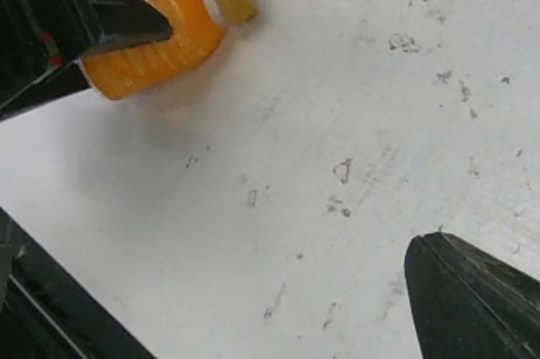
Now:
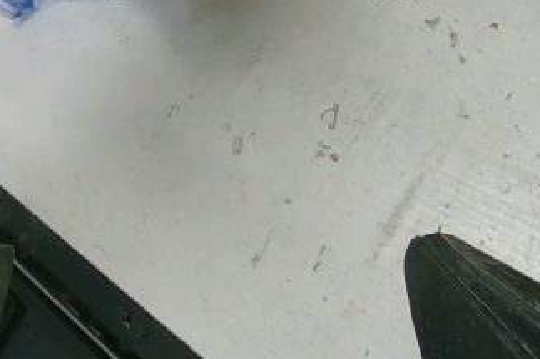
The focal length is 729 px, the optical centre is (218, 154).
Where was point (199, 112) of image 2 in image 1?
[216, 164]
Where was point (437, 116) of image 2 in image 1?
[448, 172]
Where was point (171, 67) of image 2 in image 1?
[190, 118]
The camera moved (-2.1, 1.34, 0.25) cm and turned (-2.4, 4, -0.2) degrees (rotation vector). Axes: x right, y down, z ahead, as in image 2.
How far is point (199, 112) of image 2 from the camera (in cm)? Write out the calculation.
Match in image 1: (216, 164)
Lens distortion: small
Without the rotation = (216, 164) rotated by (2.4, -4, 0.2) degrees = (165, 133)
Disparity in x = 165 - 199 = -34 px
Pixels from centre = 165 - 218 = -53 px
Depth = (focal length * move right - pixels from centre * move ahead) / disparity = (729 * (-2.1) - (-53) * 0.25) / (-34) = (-1530.9 - (-13.25)) / (-34) = -1517.65 / (-34) = 44.6 cm
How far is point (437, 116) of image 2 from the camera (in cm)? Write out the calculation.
Match in image 1: (448, 172)
Lens distortion: small
Without the rotation = (448, 172) rotated by (2.4, -4, 0.2) degrees = (393, 142)
Disparity in x = 393 - 437 = -44 px
Pixels from centre = 393 - 218 = 175 px
Depth = (focal length * move right - pixels from centre * move ahead) / disparity = (729 * (-2.1) - 175 * 0.25) / (-44) = (-1530.9 - 43.75) / (-44) = -1574.65 / (-44) = 35.8 cm
